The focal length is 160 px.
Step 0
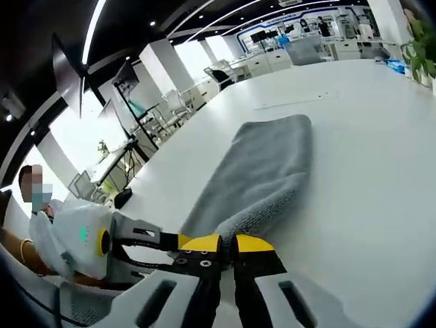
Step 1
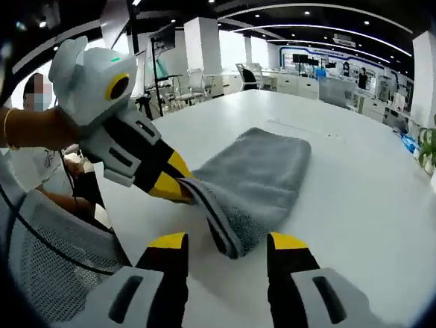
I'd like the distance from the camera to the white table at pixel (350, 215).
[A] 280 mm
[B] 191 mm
B
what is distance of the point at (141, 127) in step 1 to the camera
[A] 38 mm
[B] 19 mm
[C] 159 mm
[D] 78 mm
C
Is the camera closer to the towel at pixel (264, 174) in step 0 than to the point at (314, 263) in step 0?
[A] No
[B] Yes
A
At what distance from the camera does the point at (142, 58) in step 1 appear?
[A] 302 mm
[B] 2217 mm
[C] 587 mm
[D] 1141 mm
C
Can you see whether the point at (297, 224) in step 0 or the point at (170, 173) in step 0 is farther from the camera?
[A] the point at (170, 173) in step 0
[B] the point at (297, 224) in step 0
A
